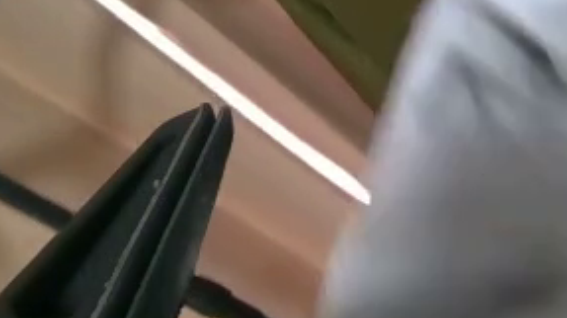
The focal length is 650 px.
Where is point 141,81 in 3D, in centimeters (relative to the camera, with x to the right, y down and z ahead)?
(-14.2, -7.9, 70.6)

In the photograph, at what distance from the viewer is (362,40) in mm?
702

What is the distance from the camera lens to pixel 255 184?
81.6 centimetres

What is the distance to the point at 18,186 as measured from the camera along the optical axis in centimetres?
52.6

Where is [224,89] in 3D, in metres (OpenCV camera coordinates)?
(-0.060, -0.074, 0.720)

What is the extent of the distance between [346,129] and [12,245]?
15.10 inches

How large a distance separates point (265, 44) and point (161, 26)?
11.6 cm

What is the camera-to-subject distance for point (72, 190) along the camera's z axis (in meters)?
0.739

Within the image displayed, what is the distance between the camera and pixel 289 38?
0.758 m

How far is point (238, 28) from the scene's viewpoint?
699 mm

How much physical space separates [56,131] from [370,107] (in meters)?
0.356

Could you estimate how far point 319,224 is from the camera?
2.867ft

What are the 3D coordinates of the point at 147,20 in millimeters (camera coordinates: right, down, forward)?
(-128, -134, 661)

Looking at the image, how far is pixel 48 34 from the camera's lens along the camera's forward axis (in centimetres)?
66.7

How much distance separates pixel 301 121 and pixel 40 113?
0.268 m

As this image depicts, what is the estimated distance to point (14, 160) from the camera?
2.317ft
